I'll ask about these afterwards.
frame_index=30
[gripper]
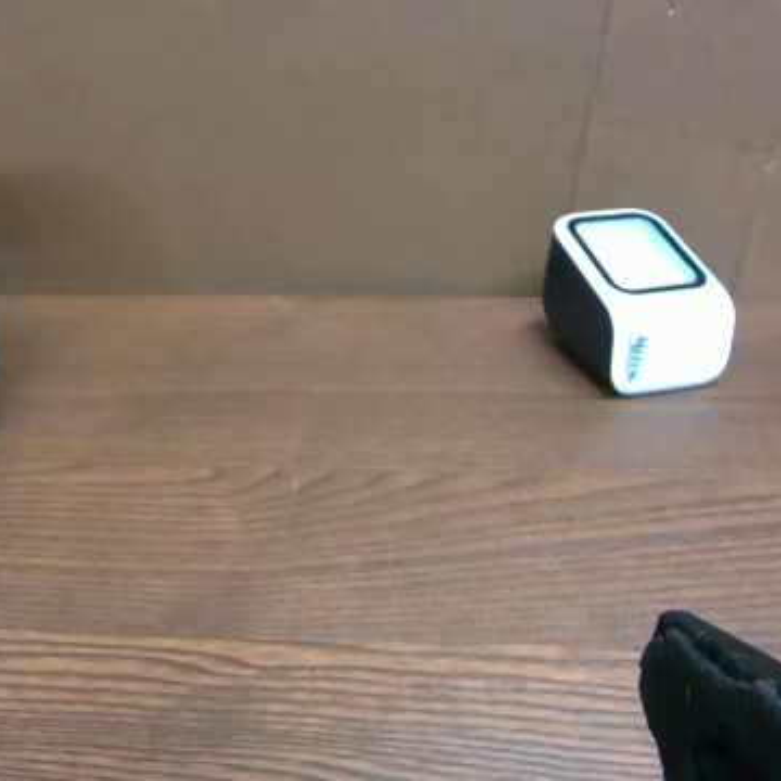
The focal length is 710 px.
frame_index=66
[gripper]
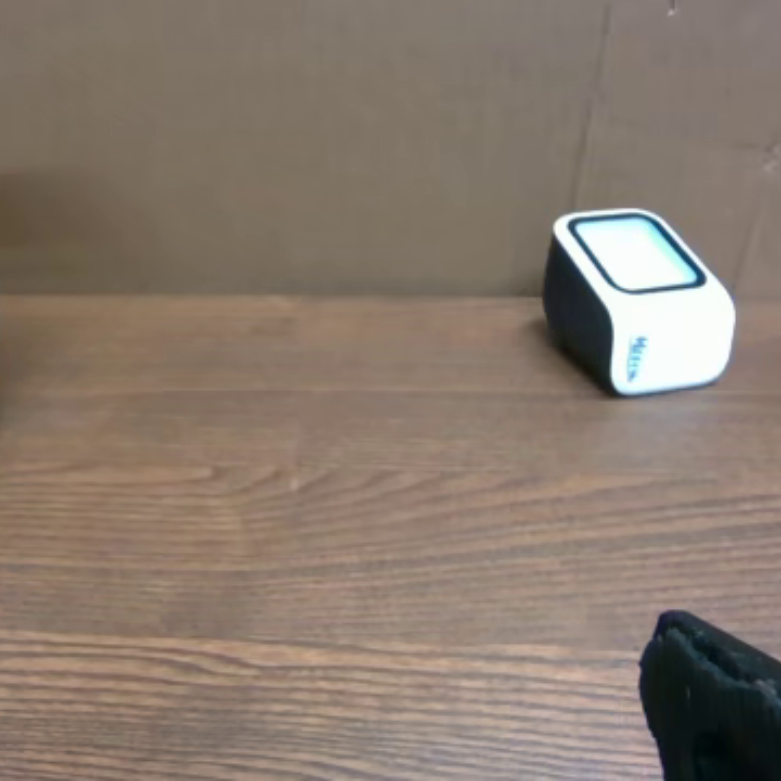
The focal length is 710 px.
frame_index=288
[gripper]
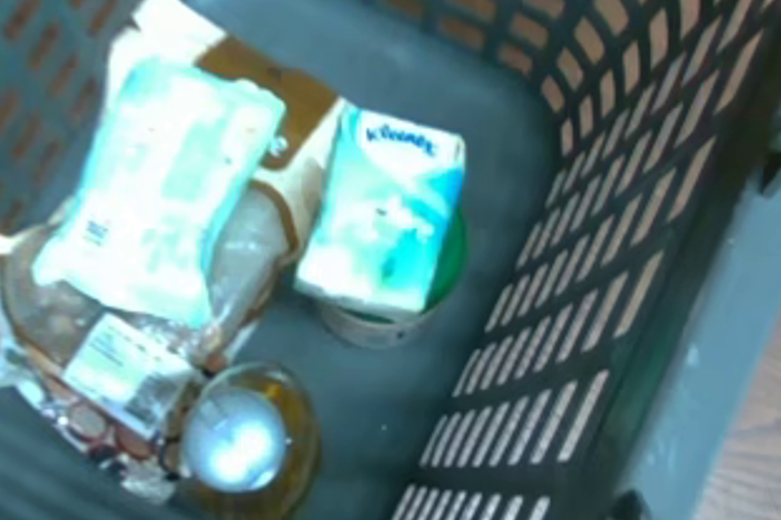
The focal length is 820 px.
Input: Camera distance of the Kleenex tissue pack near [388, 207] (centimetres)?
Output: Around 31.2 centimeters.
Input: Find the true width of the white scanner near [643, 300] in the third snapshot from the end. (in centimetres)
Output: Around 12.3 centimeters.
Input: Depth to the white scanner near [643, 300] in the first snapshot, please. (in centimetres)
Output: Around 44.7 centimeters.
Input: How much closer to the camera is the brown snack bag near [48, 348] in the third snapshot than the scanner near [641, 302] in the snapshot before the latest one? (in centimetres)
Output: 7.2 centimeters.
